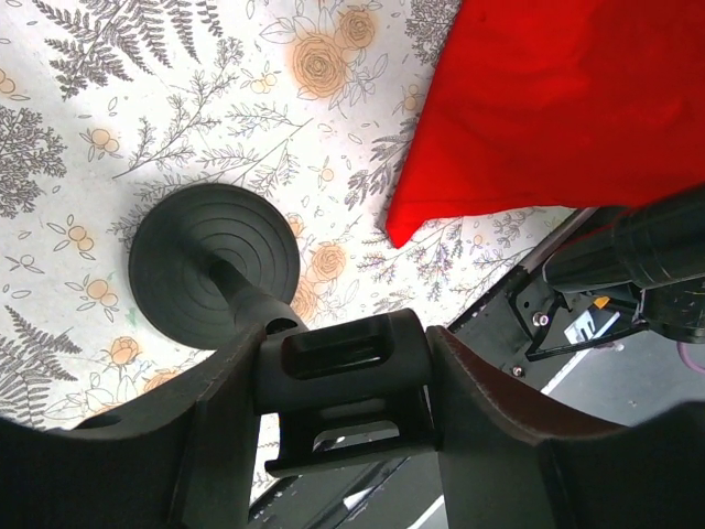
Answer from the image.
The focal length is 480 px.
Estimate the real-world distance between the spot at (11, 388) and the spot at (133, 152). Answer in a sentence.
Measured point to point, the spot at (11, 388) and the spot at (133, 152) are 0.164 m apart.
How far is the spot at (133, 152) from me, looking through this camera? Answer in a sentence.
From the look of it, the spot at (133, 152) is 0.300 m from the camera.
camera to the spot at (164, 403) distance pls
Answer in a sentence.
The spot at (164, 403) lies at roughly 0.083 m from the camera.
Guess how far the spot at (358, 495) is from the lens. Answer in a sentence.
The picture puts the spot at (358, 495) at a depth of 0.396 m.
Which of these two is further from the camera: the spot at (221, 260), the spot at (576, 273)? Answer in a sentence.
Out of the spot at (221, 260) and the spot at (576, 273), the one further from the camera is the spot at (221, 260).
